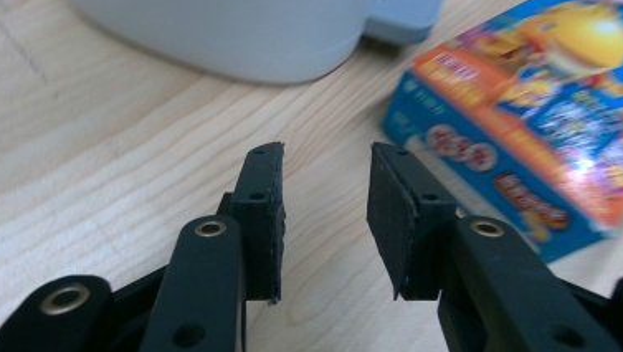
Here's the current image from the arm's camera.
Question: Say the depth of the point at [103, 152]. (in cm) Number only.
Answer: 15.6

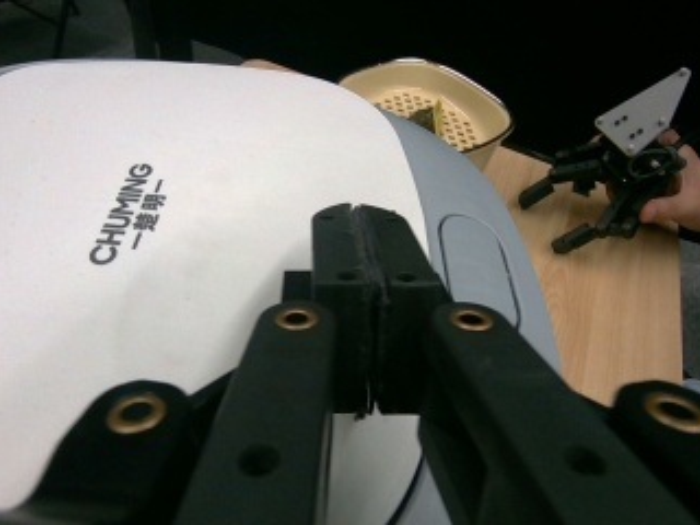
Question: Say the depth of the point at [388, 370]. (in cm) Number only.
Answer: 8.6

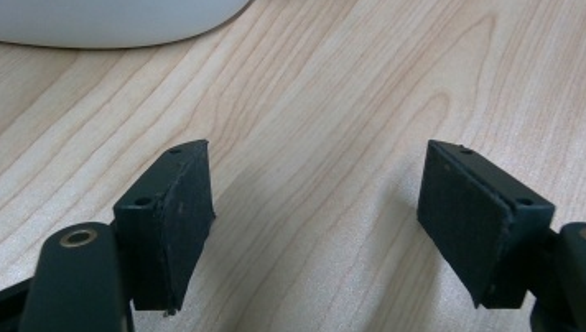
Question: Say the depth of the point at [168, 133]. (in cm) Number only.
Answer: 11.9

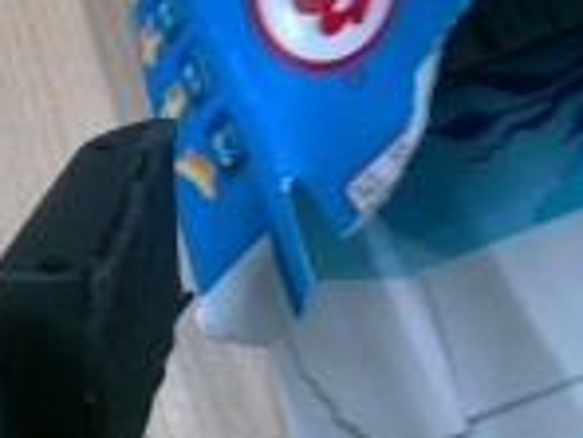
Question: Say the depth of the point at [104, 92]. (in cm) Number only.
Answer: 16.5

